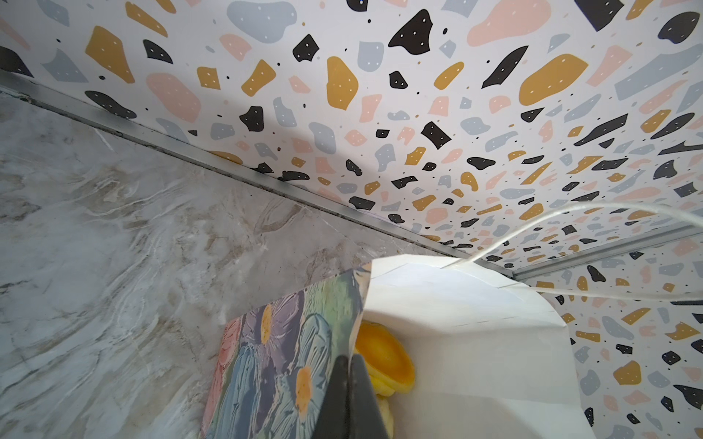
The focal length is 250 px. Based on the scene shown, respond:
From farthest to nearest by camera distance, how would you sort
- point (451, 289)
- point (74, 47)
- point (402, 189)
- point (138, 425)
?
point (402, 189), point (74, 47), point (138, 425), point (451, 289)

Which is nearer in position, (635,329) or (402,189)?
(402,189)

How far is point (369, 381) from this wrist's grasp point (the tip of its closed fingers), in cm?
1.8

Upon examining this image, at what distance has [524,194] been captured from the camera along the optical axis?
487mm

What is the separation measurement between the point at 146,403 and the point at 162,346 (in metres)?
0.05

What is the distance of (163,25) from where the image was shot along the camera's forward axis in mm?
242

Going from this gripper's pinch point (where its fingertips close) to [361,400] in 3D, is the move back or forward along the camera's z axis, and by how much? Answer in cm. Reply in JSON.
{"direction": "back", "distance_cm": 2.4}

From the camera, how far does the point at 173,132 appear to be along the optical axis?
1.165 feet

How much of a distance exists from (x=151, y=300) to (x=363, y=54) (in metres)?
0.34

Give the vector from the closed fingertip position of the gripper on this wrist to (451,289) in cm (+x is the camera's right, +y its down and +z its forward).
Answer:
(7.3, -1.2, 7.6)

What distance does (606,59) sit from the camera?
276 mm

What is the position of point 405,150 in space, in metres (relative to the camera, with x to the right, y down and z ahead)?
(0.093, -0.117, 0.390)

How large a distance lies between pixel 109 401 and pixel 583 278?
1.03 m

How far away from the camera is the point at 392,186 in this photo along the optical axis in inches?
18.37

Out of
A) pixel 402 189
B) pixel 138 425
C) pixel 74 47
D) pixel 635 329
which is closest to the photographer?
pixel 138 425

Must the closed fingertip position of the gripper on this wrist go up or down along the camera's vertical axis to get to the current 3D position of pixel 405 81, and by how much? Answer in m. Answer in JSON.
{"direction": "up", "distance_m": 0.218}

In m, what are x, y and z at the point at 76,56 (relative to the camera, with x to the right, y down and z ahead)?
(-0.295, -0.177, 0.267)

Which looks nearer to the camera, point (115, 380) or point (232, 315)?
point (115, 380)

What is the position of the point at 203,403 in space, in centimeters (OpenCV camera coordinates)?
(-15.4, 17.4, 26.2)

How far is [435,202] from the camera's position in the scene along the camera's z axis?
1.686ft

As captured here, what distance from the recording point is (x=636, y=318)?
614 mm

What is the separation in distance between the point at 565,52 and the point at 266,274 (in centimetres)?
43.6

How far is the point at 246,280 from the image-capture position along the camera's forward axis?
1.087 feet

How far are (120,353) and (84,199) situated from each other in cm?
16.2

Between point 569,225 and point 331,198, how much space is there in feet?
1.89

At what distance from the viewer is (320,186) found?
46.2 cm

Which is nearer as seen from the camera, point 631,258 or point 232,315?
point 232,315
